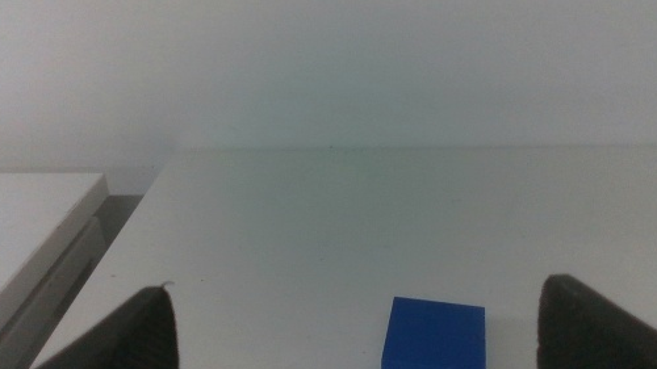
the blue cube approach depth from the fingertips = 14 centimetres
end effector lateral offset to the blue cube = right: 4 centimetres
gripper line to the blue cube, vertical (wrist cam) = down: 12 centimetres
